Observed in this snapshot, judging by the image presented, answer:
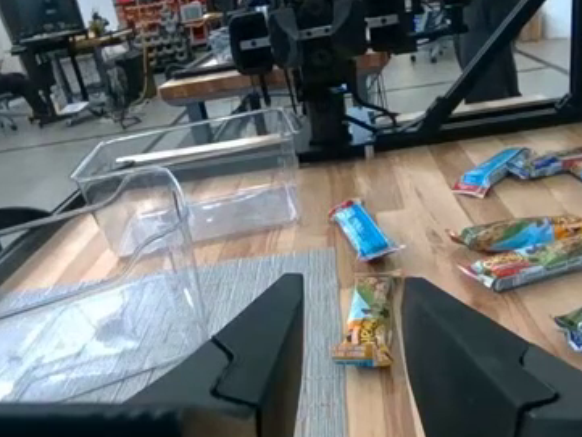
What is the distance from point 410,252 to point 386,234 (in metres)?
0.048

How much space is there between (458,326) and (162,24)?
5335mm

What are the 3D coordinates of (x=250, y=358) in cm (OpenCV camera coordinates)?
(-0.5, 1.9, 7.0)

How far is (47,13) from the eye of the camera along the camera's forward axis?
497.1 cm

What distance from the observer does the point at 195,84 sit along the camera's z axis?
5.945 feet

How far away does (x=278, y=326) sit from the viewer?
0.265 ft

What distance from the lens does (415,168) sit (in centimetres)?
68.0

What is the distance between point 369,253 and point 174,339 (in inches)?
7.15

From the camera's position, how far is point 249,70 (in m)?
0.592

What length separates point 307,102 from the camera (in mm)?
748

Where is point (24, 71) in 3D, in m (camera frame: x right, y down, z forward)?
(-2.624, -1.451, 5.228)

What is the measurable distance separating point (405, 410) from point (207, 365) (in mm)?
277

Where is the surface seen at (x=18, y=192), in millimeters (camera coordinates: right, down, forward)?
(-1832, -174, 3580)

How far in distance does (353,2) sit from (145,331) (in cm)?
38.2

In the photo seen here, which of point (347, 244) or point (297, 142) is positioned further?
point (297, 142)

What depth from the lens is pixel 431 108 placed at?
2.438 feet

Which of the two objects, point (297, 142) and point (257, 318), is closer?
point (257, 318)

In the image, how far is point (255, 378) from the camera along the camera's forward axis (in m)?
0.065

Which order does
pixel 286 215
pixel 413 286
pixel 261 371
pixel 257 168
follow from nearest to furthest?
pixel 261 371
pixel 413 286
pixel 286 215
pixel 257 168

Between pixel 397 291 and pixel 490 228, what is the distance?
0.111 m

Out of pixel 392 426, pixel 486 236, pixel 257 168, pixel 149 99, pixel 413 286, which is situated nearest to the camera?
pixel 413 286

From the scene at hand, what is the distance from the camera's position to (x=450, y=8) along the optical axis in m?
1.774

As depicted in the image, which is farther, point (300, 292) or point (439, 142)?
point (439, 142)
